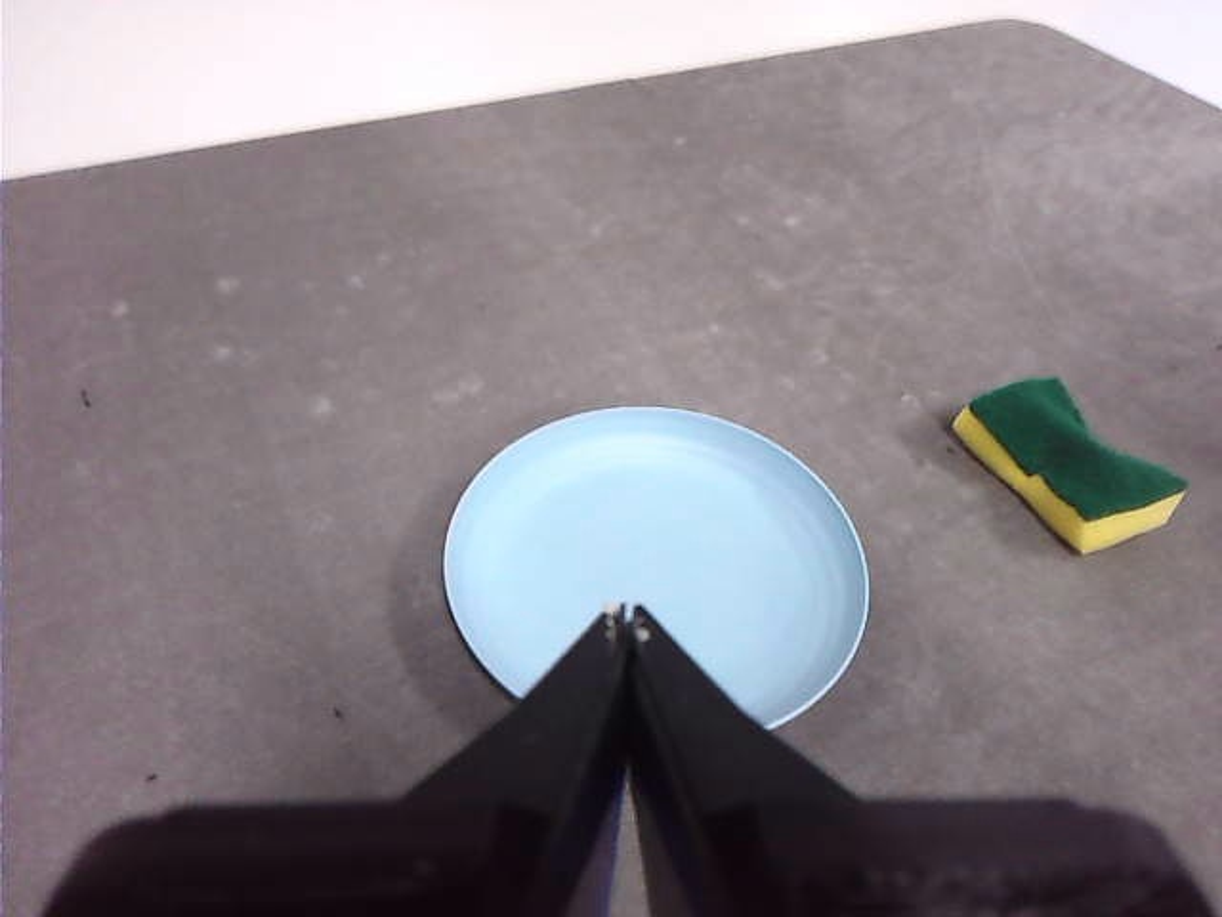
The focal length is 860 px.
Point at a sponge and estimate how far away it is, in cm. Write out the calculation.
Pixel: (1066, 463)
Endpoints: (1029, 509), (1091, 431)
Span in pixels = sqrt((1091 - 1029)**2 + (509 - 431)**2) = 100 px
Physical span ~ 5.5 cm
Distance = focal length * physical span / span in pixels = 860 * 5.5 / 100 = 47.3 cm
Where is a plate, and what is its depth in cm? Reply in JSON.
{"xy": [659, 551], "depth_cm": 44.3}
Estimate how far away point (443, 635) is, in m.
0.407
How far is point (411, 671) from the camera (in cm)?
39.2
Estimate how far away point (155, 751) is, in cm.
35.9
